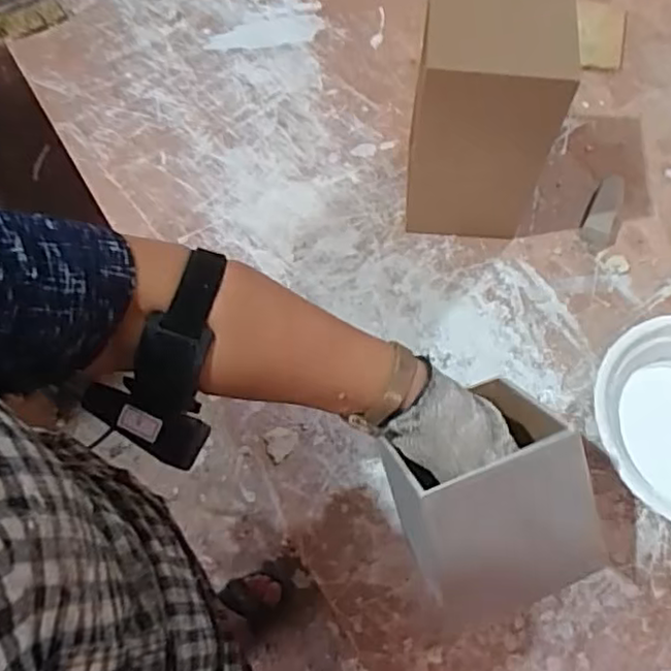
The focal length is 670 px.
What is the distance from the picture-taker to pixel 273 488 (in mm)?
566

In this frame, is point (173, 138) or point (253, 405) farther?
point (173, 138)

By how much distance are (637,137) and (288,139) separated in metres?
0.370

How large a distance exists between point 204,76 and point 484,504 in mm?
554

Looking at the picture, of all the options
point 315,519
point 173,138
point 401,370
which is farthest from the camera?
point 173,138

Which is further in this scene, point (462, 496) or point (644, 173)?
point (644, 173)

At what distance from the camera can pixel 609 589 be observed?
1.728 ft

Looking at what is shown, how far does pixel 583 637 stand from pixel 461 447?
21.8 centimetres

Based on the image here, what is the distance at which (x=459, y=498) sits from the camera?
0.430 m

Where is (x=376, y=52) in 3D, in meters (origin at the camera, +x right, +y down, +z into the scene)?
(0.047, -0.324, 0.744)

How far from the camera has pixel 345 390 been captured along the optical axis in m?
0.402

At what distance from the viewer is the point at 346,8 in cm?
77.2

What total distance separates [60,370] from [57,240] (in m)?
0.068

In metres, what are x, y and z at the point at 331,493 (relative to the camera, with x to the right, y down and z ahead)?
(-0.002, 0.129, 0.563)

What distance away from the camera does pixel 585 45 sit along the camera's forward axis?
28.38 inches

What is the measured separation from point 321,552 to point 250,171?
1.236 feet

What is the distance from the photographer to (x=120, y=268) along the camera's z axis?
1.149 ft

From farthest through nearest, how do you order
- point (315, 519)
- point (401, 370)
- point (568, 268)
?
point (568, 268) → point (315, 519) → point (401, 370)

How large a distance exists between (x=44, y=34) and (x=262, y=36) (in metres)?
0.249

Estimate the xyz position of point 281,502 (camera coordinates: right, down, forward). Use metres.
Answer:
(-0.043, 0.135, 0.561)

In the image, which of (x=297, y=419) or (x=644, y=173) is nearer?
(x=297, y=419)

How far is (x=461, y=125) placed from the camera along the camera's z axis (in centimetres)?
49.7

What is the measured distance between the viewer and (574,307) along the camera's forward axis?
2.031 feet
